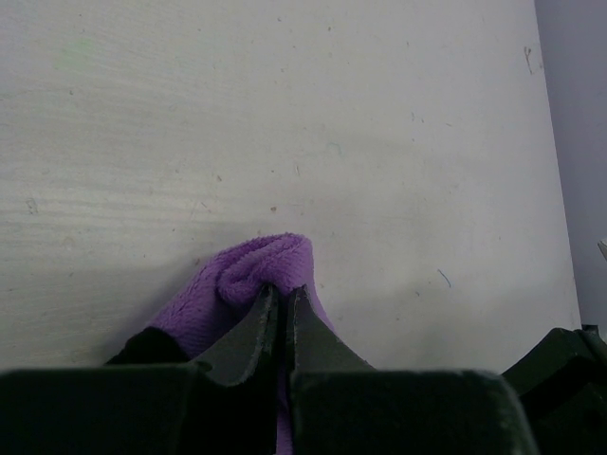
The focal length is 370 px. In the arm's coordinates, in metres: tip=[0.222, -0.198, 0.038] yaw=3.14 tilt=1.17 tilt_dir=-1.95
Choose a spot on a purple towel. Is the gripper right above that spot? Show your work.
Purple towel: pixel (218, 298)
Going straight down, the gripper lands at: (244, 292)
Offset right in the image ≈ -0.024 m
Offset up in the image ≈ -0.003 m
Image right, in the arm's axes = (cos(yaw), sin(yaw)) = (cos(3.14), sin(3.14)) = (-1.000, 0.002)
Image up, in the arm's axes = (-sin(yaw), cos(yaw)) = (-0.002, -1.000)
Move = offset right × image right + offset up × image up = -0.024 × (-1.000, 0.002) + (-0.003) × (-0.002, -1.000) = (0.024, 0.003) m
Target = tip + move = (0.222, -0.198) + (0.024, 0.003) = (0.246, -0.195) m
Distance to move = √(0.024² + 0.003²) = 0.024 m
Lined up (within 0.02 m)? 0.024 ≥ 0.02, so no
